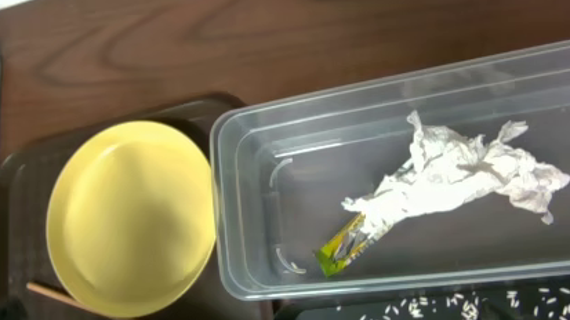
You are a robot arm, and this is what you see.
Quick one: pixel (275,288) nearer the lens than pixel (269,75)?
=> Yep.
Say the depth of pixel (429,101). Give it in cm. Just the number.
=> 35.4
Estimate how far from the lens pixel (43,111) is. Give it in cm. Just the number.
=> 48.9
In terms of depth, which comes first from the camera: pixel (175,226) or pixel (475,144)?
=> pixel (475,144)
